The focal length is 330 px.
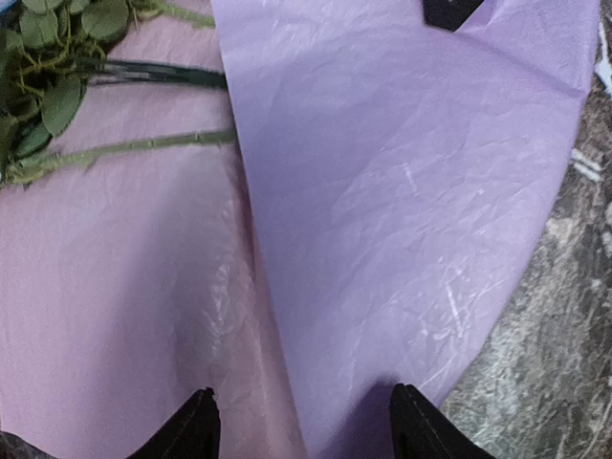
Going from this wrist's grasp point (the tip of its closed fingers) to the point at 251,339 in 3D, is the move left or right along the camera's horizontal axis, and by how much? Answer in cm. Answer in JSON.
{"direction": "left", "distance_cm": 2.2}

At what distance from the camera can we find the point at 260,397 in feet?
0.406

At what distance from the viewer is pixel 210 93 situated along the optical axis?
16.0 cm

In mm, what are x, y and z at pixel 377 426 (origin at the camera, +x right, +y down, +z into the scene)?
(27, 67, 96)

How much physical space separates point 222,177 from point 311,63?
6.8 cm

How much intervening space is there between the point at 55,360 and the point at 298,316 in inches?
6.65

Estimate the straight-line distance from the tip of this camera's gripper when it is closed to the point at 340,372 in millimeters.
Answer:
18

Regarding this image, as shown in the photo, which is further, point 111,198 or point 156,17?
point 156,17

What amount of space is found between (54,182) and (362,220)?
21.1 cm

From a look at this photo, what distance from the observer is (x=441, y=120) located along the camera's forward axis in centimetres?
12.1

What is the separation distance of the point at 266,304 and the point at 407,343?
5.8 centimetres

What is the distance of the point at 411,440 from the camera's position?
60 mm

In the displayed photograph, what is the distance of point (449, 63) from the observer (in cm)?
12.5

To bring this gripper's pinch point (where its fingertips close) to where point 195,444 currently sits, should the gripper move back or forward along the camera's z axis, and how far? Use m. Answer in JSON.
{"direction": "back", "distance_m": 0.031}

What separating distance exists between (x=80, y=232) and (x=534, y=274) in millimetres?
234

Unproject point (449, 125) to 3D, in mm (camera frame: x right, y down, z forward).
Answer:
(62, -43, 120)

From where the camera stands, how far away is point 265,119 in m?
0.138

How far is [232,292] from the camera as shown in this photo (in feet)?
0.446

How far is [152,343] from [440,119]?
6.49 inches

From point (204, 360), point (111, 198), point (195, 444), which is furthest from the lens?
point (111, 198)

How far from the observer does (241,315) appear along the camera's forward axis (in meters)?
0.133

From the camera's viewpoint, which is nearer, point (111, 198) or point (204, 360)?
point (204, 360)

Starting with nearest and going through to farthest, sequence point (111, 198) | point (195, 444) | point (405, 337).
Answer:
point (195, 444), point (405, 337), point (111, 198)

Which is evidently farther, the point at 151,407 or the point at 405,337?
the point at 151,407

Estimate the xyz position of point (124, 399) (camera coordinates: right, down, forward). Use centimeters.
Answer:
(-9.1, 8.8, 14.0)

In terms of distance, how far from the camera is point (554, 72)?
0.112m

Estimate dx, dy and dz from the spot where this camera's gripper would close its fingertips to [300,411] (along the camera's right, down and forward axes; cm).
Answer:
(-0.1, 1.1, 1.3)
